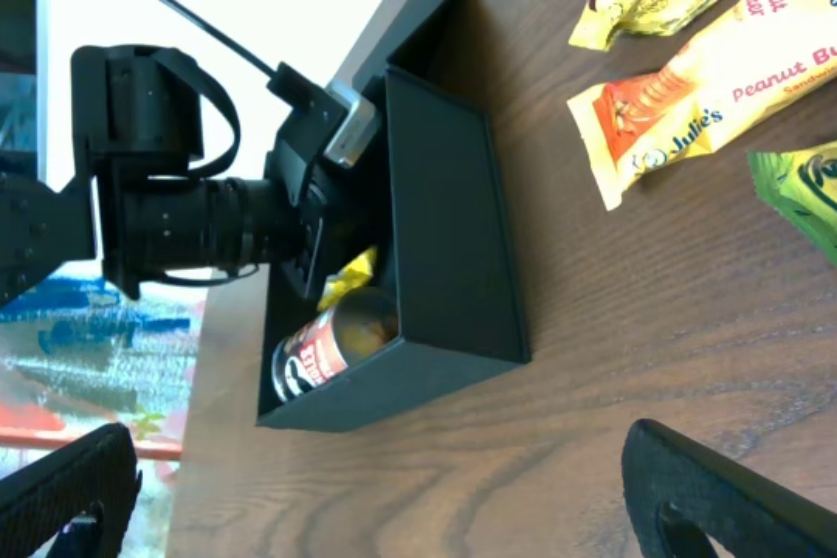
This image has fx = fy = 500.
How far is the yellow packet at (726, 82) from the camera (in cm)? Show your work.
Actual size ≈ 4.0 cm
Edges: (699, 34), (751, 126)
Size in pixels = √((751 - 699)² + (126 - 34)²) = 106 px
Distance from the camera = focal length · actual size / size in pixels = 500 · 4.0 / 106 = 18.9 cm
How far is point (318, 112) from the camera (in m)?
0.300
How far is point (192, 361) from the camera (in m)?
1.278
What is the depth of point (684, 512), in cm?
7.4
